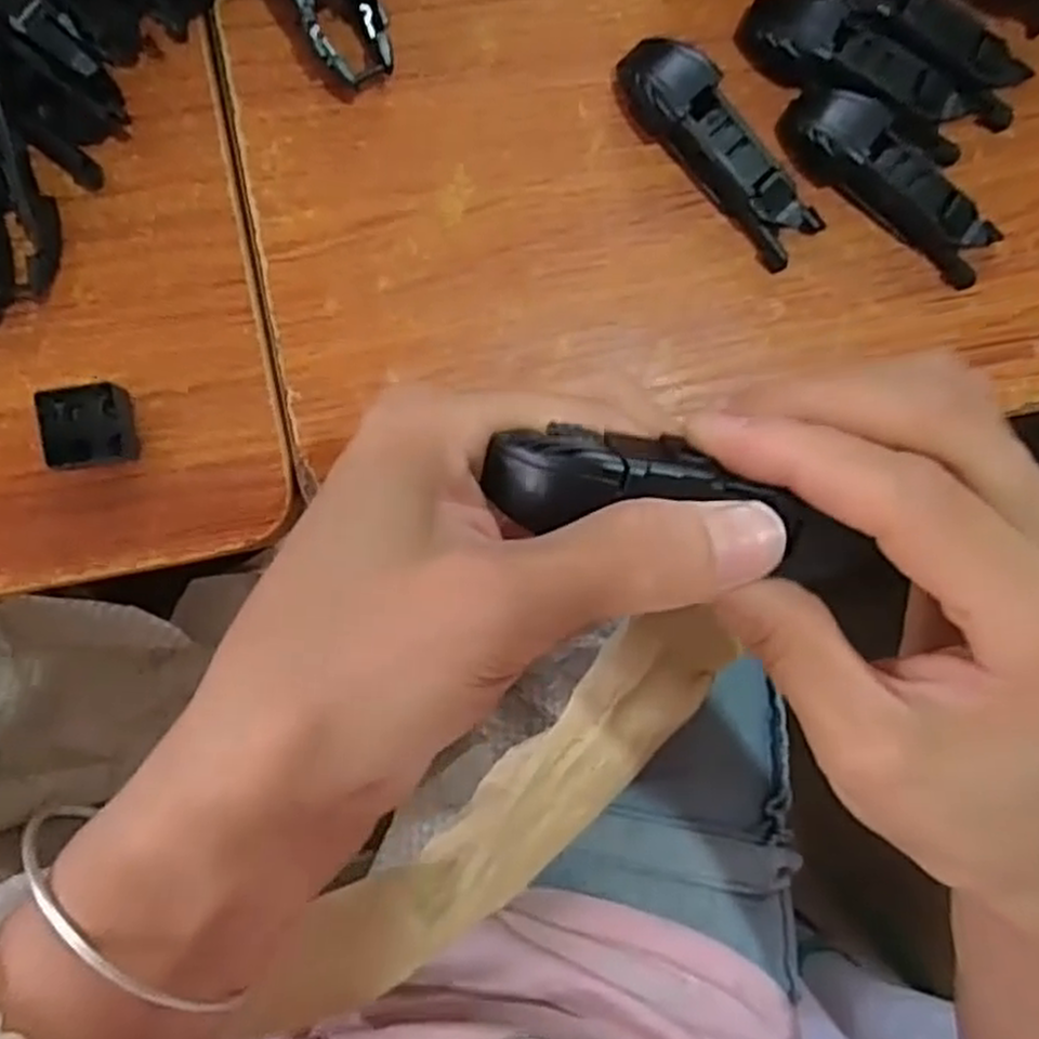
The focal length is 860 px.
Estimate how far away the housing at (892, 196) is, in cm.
25.0
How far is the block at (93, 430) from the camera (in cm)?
22.6
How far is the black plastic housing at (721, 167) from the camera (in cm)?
24.3
